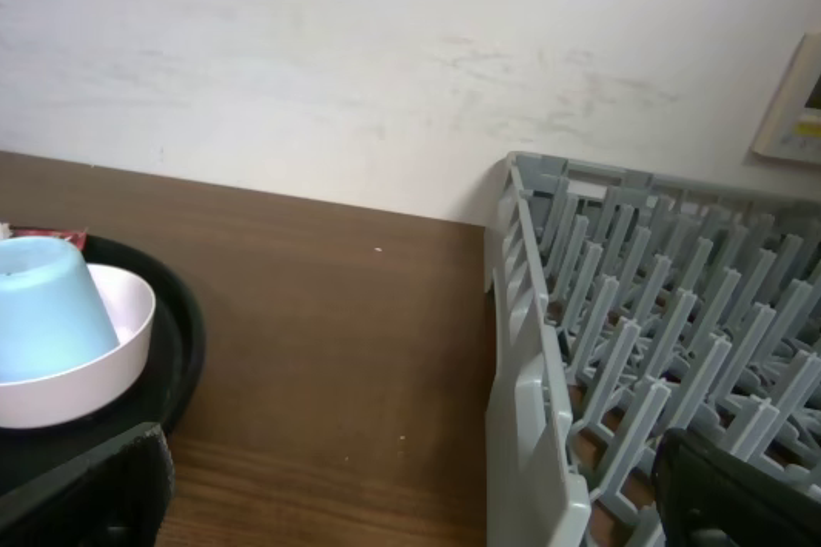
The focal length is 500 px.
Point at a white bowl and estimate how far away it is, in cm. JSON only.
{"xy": [34, 402], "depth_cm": 26.9}
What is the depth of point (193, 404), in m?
0.32
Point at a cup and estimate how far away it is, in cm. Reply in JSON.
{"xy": [34, 315], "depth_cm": 26.4}
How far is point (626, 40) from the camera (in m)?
0.51
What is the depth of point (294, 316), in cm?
41.3
